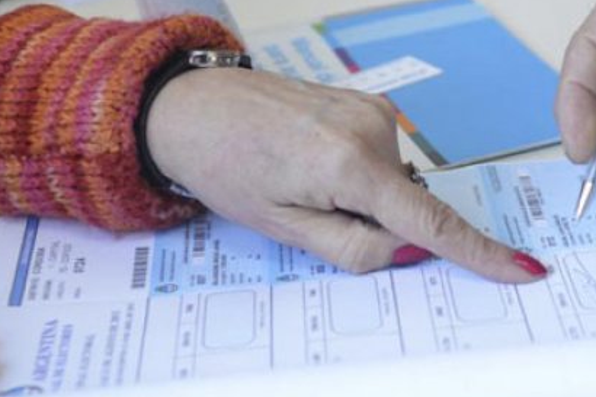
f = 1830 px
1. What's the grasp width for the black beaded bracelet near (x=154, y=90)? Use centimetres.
About 4.9 centimetres
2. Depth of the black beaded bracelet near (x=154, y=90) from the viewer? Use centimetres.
About 62.0 centimetres
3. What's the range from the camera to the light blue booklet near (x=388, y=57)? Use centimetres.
About 72.9 centimetres
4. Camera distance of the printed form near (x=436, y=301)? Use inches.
About 22.6 inches
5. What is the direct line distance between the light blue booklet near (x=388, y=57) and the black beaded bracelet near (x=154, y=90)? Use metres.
About 0.134 metres
